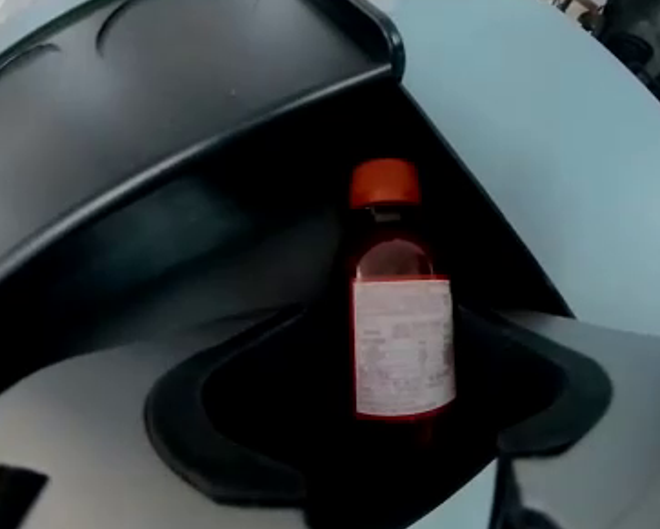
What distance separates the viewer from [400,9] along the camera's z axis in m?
0.180

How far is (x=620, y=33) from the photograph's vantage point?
0.288m

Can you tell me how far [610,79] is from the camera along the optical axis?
174 mm

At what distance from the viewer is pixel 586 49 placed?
18.6 centimetres
